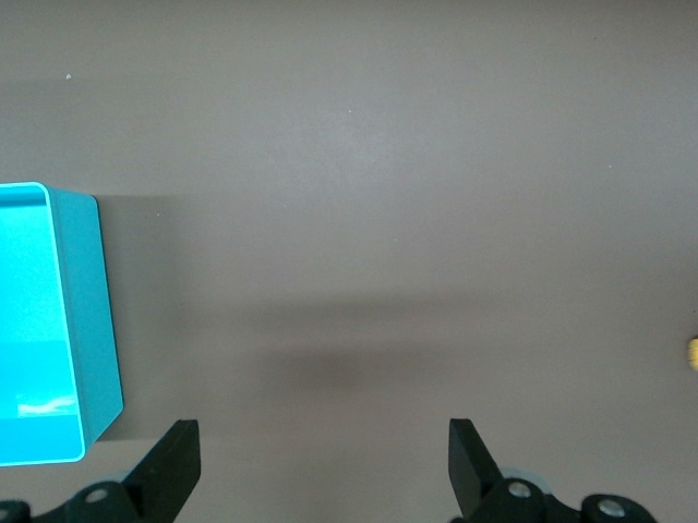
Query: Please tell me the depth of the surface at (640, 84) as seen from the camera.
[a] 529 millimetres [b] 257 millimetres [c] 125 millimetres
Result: [a]
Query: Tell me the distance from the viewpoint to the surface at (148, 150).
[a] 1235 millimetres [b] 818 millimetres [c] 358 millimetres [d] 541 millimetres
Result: [d]
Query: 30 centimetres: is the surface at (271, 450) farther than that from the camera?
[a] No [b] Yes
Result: [b]
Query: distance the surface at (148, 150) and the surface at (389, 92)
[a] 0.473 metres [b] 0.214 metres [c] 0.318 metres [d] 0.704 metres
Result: [c]
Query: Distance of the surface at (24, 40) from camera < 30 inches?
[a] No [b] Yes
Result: [b]
